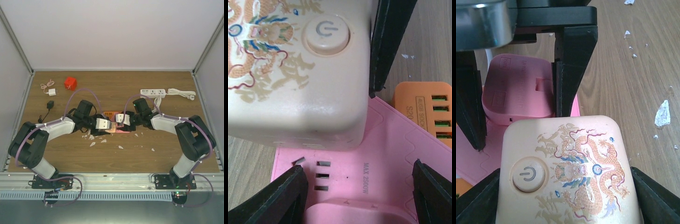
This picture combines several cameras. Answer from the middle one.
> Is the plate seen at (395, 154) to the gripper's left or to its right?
right
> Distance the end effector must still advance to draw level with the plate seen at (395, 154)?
~0.8 centimeters
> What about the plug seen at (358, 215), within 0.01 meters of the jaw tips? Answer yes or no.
no
